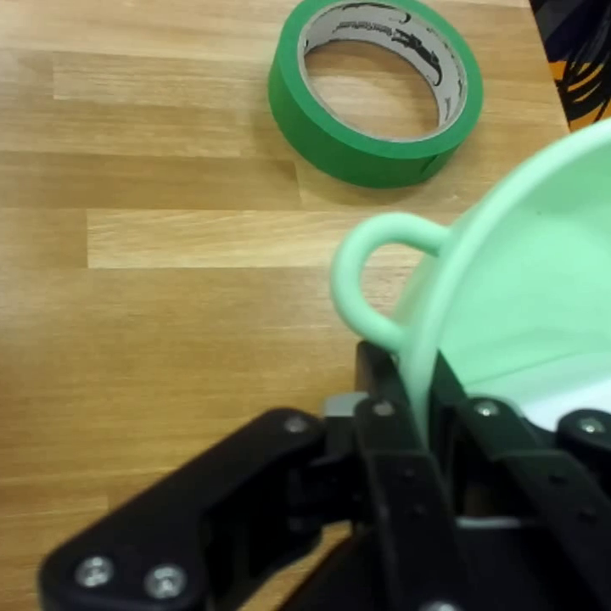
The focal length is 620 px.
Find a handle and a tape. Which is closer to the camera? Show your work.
Handle: at (397, 227), depth ≈ 16.4 cm
Tape: at (367, 159), depth ≈ 27.0 cm
Comparison: 16.4 < 27.0
Closer to the camera: handle
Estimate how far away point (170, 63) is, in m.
0.29
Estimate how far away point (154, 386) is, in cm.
23.5
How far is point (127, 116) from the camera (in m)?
0.28
